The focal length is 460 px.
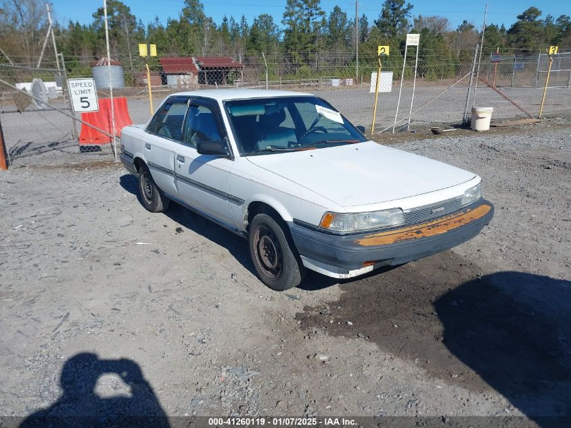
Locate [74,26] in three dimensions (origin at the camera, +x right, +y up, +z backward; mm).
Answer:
(-28364, 25221, -62143)

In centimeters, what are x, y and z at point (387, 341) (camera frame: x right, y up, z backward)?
(79, -99, -356)

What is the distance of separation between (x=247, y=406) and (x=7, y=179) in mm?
7828

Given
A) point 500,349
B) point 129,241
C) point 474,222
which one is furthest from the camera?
point 129,241

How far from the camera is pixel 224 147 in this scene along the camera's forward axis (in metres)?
4.59

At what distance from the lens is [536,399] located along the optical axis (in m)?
2.90

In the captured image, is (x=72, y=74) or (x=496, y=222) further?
(x=72, y=74)

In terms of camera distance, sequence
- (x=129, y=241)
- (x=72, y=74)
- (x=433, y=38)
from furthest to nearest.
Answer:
(x=433, y=38) → (x=72, y=74) → (x=129, y=241)

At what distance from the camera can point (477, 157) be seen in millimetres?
9880

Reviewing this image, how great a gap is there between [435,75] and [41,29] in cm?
3747

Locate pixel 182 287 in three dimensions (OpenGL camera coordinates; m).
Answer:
(-1.01, -0.71, -4.50)

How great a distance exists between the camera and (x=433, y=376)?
314 cm

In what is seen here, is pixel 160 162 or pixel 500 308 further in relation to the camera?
pixel 160 162

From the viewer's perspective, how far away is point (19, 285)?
4.55 m

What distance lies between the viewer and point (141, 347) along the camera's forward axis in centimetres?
353

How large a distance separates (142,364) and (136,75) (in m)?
35.9

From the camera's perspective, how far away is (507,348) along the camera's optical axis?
3395 millimetres

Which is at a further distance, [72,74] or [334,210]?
[72,74]

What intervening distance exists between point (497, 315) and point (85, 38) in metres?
62.4

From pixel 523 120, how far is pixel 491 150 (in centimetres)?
537

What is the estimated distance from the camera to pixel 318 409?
2.89m

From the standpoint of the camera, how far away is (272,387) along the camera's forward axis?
10.2 feet

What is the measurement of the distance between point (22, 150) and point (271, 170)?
32.4 ft
